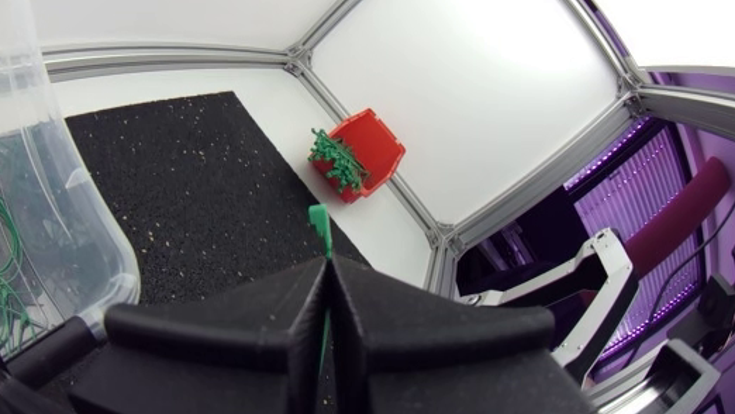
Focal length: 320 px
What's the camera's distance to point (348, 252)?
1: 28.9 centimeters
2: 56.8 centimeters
2
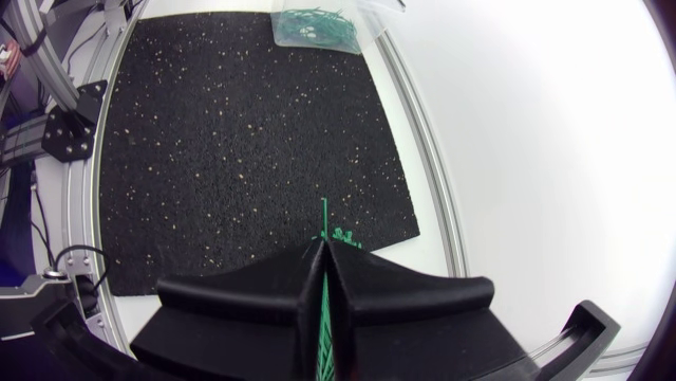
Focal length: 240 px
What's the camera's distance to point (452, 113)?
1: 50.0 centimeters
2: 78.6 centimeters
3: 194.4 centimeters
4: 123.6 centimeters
1
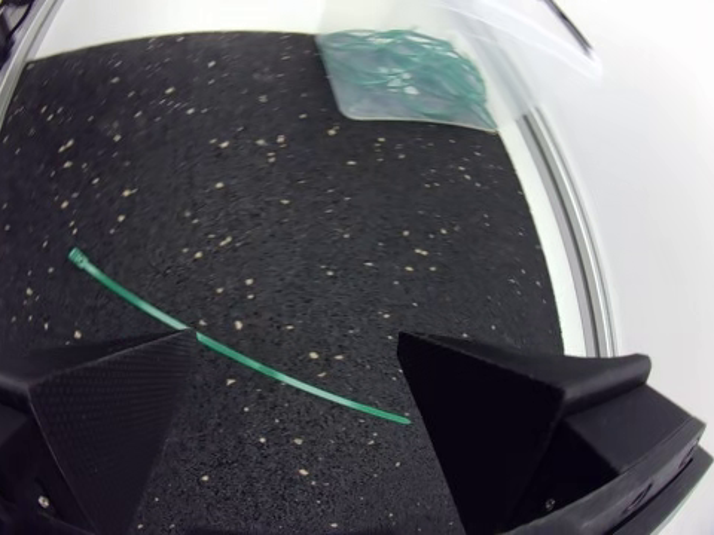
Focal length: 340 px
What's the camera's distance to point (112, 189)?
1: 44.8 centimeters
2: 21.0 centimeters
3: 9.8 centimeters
2
